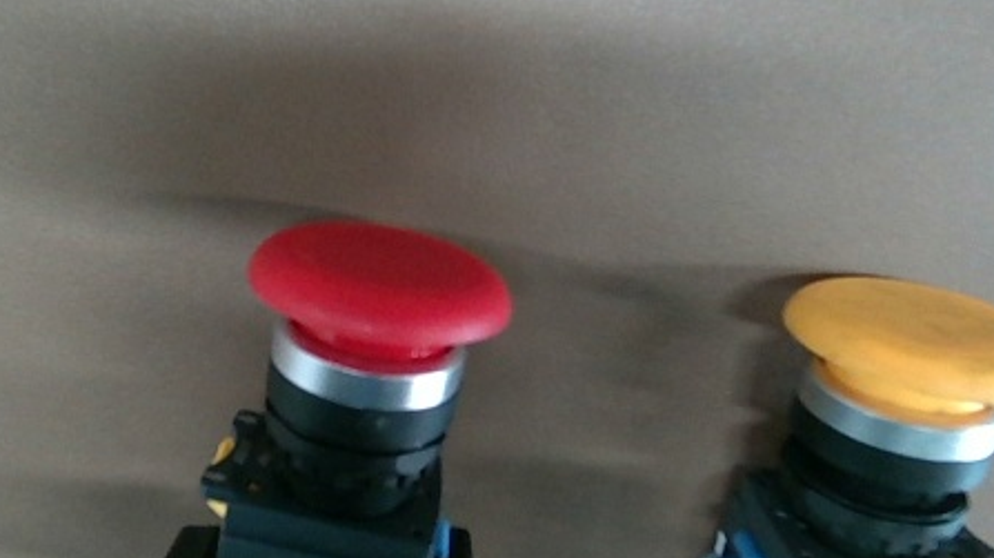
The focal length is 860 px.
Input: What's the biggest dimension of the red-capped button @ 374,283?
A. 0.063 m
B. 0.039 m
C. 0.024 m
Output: B
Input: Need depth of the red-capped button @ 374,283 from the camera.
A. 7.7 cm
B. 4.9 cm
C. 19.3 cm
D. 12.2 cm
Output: D
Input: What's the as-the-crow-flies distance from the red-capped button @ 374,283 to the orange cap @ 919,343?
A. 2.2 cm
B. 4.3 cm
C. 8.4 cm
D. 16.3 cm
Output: C
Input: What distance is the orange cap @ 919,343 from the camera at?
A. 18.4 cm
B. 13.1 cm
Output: B
